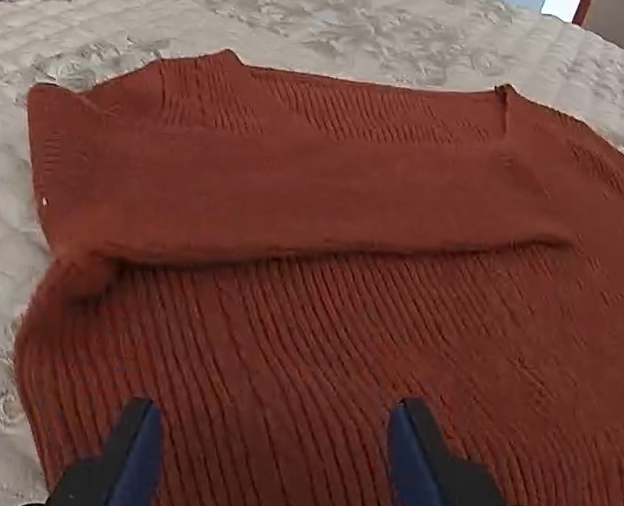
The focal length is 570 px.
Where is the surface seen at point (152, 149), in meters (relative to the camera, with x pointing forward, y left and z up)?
(0.229, 0.066, 0.044)

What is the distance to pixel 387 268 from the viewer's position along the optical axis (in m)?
0.21

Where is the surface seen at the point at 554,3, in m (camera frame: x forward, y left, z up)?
(2.312, -1.160, 1.172)

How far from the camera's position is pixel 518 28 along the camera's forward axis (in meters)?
0.54

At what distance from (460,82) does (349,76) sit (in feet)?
0.30

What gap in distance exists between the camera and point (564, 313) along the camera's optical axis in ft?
0.69

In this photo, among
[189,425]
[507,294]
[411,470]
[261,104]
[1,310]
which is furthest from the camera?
[261,104]

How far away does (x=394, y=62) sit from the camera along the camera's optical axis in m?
0.38

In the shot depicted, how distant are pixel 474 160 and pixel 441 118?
4.3 cm

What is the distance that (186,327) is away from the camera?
164 millimetres

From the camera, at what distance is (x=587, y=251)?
24.8cm

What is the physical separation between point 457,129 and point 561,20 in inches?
18.61

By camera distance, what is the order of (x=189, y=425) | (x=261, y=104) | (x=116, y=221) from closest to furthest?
(x=189, y=425) → (x=116, y=221) → (x=261, y=104)

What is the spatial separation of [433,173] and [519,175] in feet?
0.18

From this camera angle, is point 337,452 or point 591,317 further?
point 591,317

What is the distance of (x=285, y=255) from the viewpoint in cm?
19.8

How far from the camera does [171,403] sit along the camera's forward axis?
0.14 meters

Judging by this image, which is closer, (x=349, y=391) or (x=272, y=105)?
(x=349, y=391)

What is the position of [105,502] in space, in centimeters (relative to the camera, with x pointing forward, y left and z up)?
(7.7, 3.1, -3.9)

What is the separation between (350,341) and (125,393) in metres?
0.07

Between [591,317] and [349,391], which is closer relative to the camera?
[349,391]

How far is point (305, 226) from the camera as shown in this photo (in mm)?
214

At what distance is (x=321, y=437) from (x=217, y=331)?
0.05 metres
